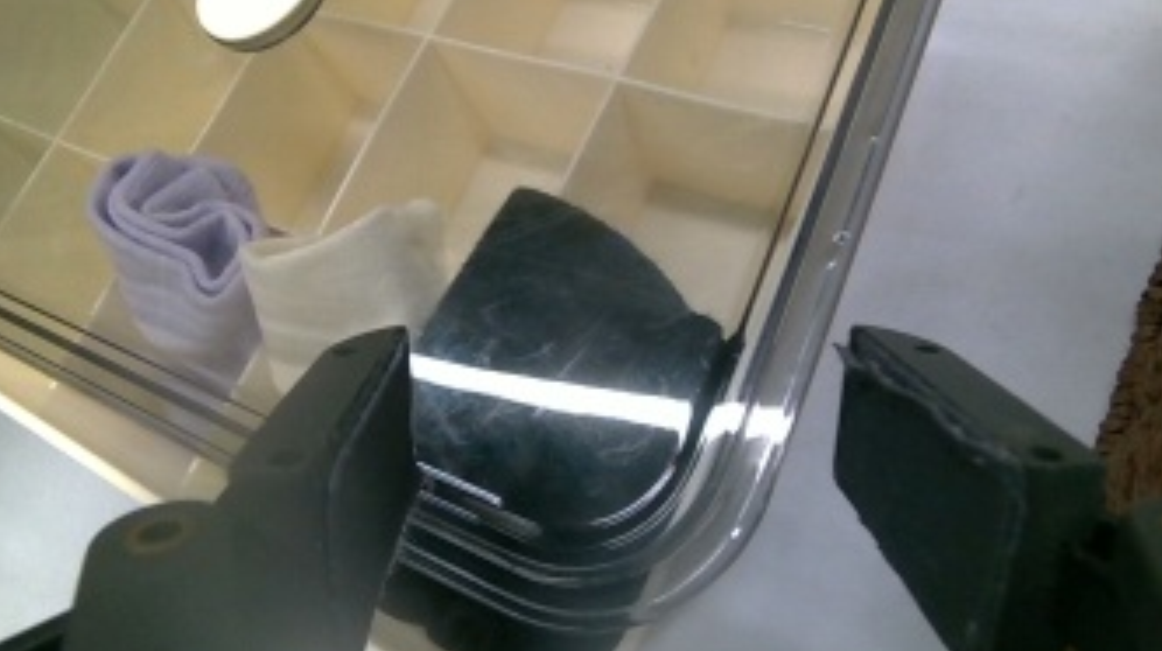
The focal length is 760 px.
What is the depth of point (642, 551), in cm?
11.5
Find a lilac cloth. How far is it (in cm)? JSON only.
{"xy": [176, 218], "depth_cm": 17.6}
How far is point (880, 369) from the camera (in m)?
0.09
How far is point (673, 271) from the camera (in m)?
0.21
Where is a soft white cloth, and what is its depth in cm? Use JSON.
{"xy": [341, 285], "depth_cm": 15.6}
